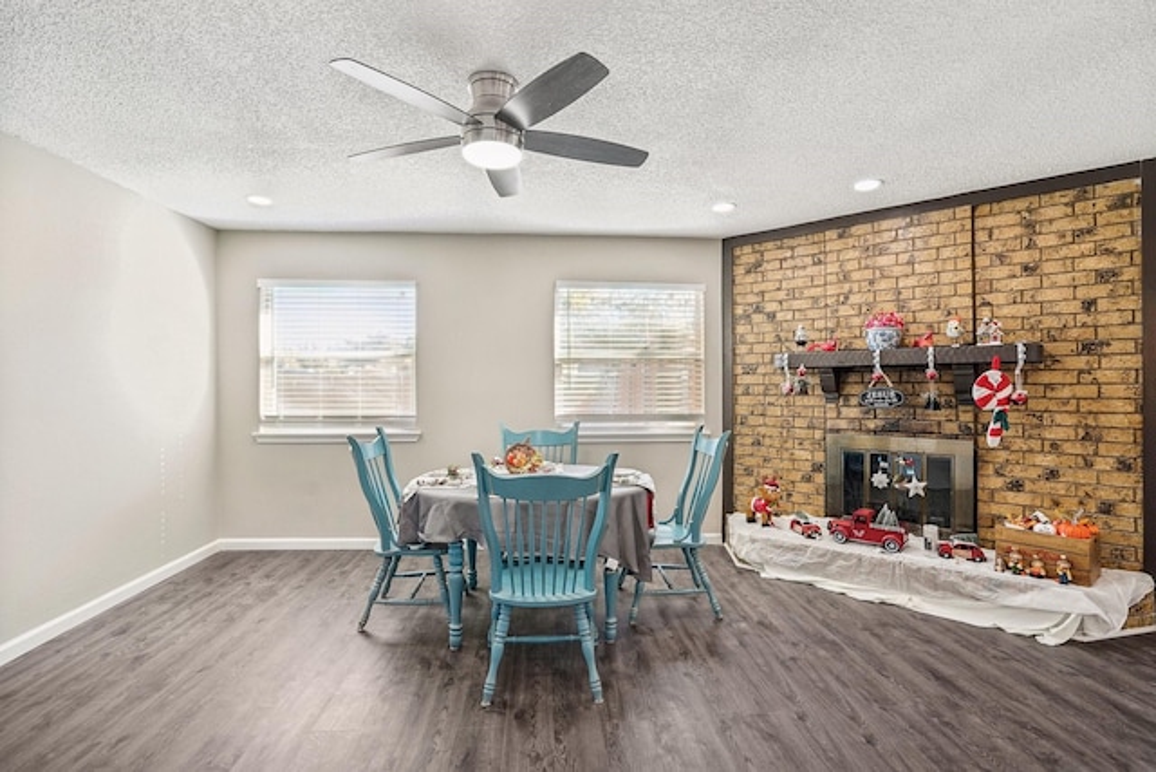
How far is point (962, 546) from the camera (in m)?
3.580
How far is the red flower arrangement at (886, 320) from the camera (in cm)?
404.7
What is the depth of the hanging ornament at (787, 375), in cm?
450.4
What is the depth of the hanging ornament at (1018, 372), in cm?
351.3
